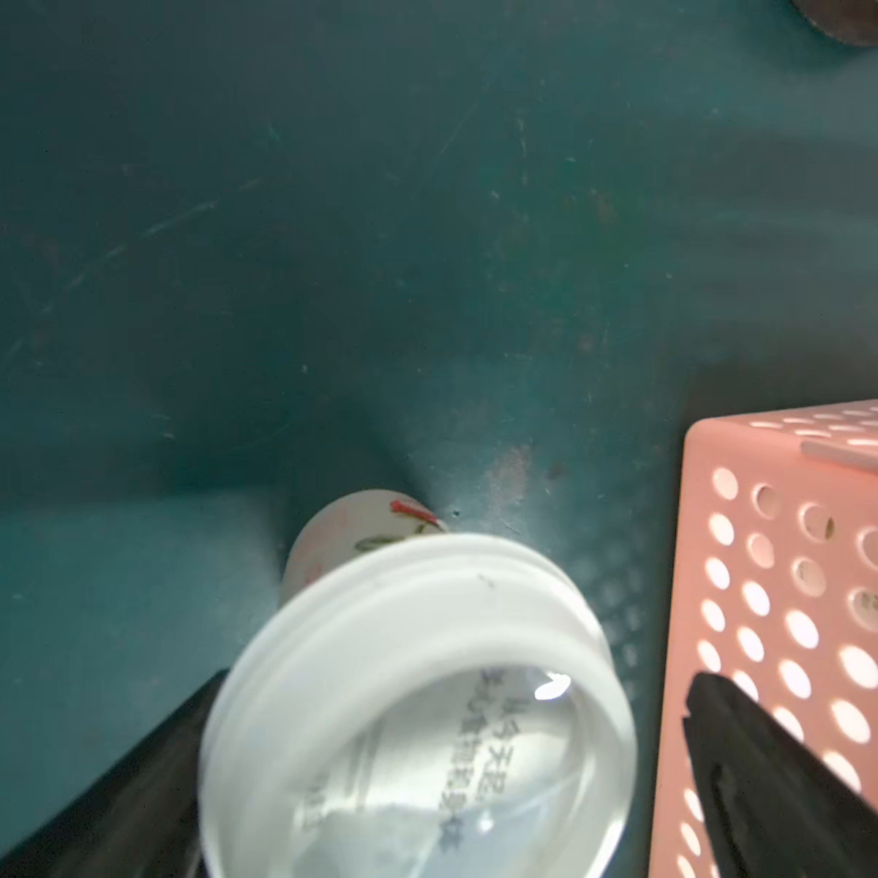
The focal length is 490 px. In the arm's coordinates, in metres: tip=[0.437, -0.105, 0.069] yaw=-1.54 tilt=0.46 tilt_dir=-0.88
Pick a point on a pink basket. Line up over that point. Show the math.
Pink basket: pixel (827, 498)
Spot straight below the gripper: (472, 703)
Gap right in the picture ≈ 0.095 m
Gap up in the picture ≈ 0.027 m
Picture right, in the arm's axes = (cos(yaw), sin(yaw)) = (cos(-1.54), sin(-1.54)) = (0.031, -1.000)
Picture up, in the arm's axes = (-sin(yaw), cos(yaw)) = (1.000, 0.031)
Move = gap right × picture right + gap up × picture up = 0.095 × (0.031, -1.000) + 0.027 × (1.000, 0.031) = (0.030, -0.094) m
Target = tip + move = (0.437, -0.105) + (0.030, -0.094) = (0.467, -0.199) m
Length of the move = √(0.030² + (-0.094)²) = 0.099 m
Lined up already (within 0.02 m)? 0.099 ≥ 0.02, so no
